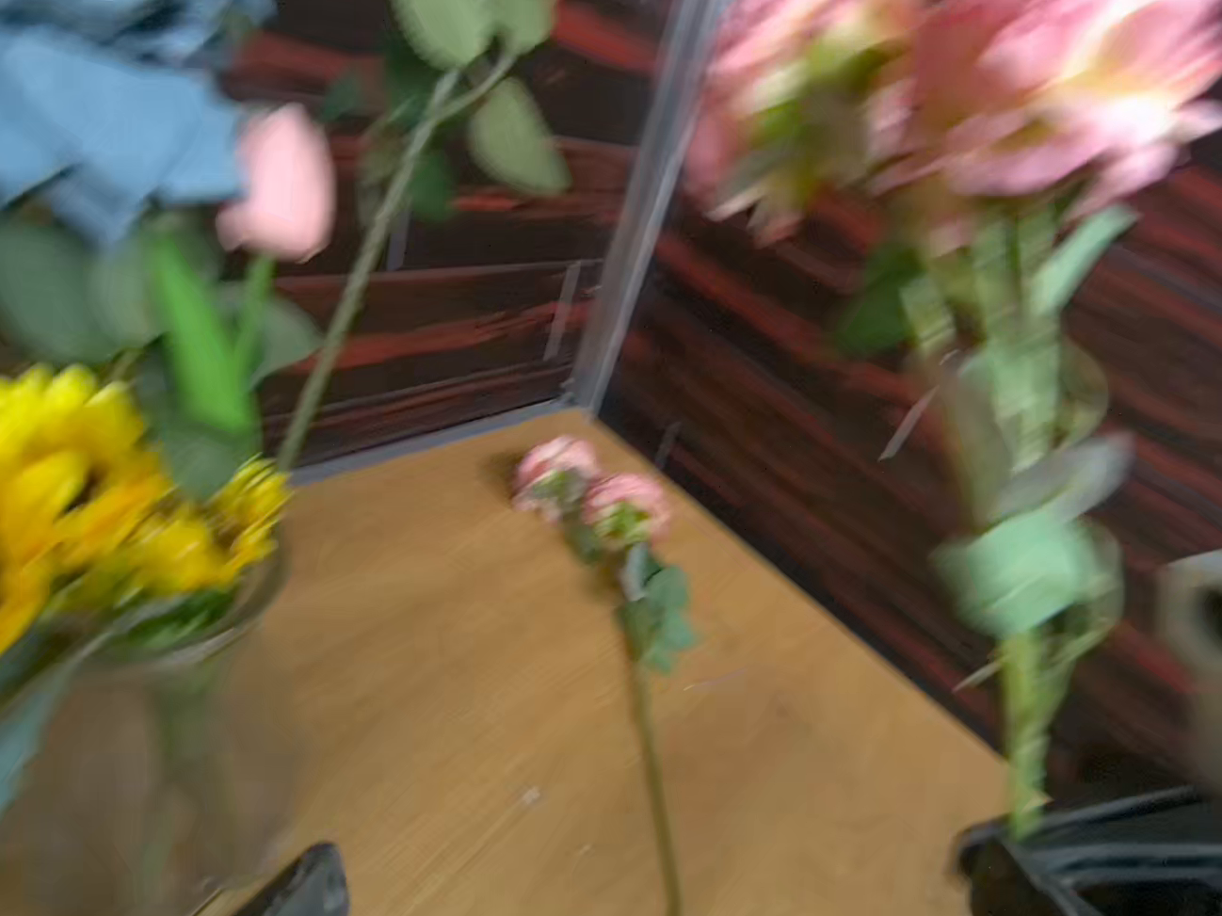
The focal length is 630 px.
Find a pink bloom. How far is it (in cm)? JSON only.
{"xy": [282, 216], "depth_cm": 21.4}
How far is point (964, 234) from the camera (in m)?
0.162
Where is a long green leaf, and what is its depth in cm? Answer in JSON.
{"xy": [515, 153], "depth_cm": 26.2}
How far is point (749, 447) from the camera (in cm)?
69.3
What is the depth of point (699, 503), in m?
0.752
